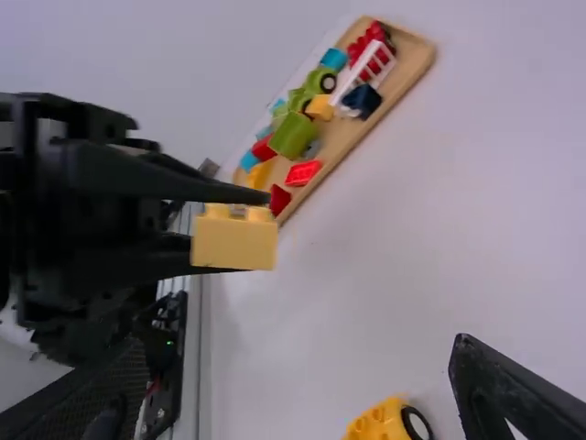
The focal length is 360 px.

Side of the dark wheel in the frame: right.
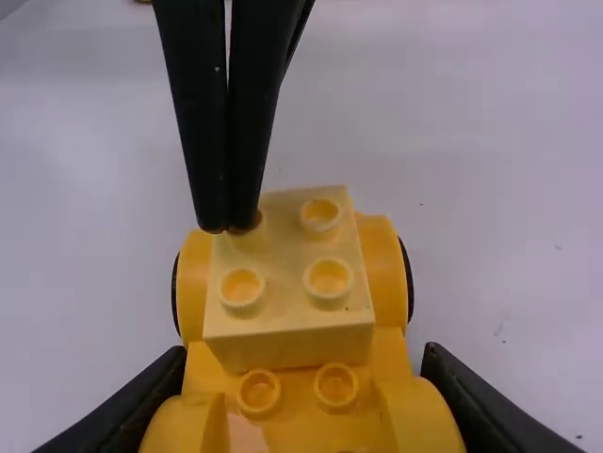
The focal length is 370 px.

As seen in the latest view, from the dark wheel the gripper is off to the left.
